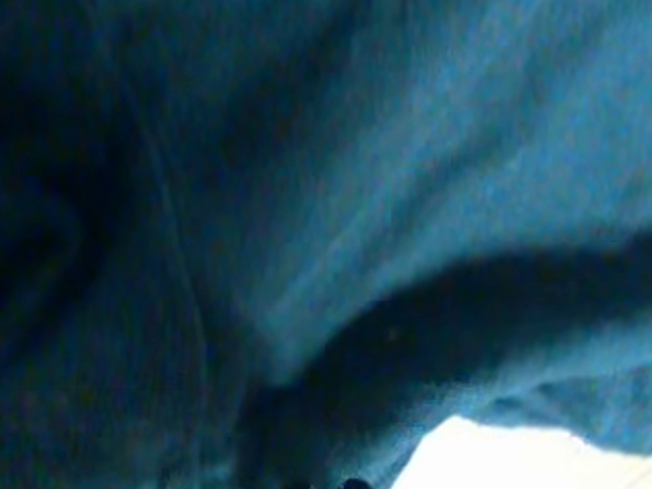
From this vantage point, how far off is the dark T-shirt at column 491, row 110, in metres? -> 0.126 metres
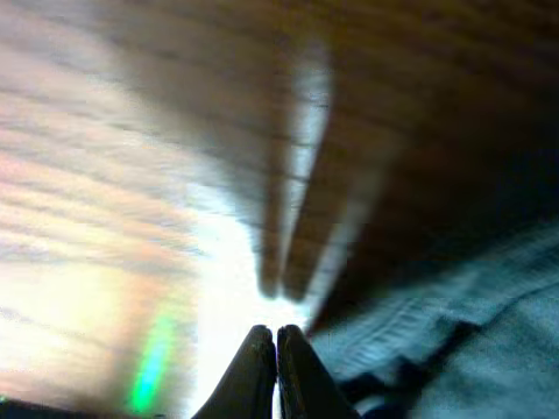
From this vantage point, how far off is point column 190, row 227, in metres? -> 0.076 metres
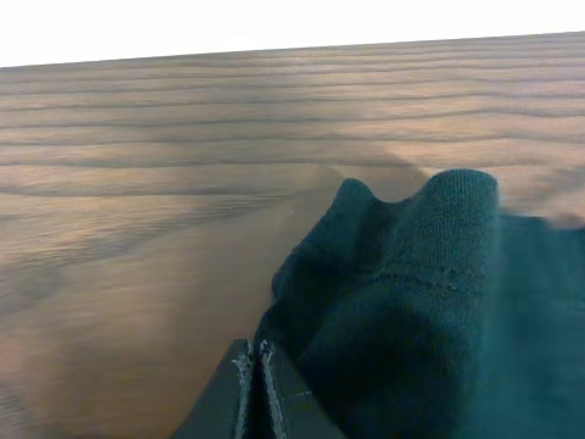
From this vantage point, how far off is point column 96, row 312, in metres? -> 0.099 metres
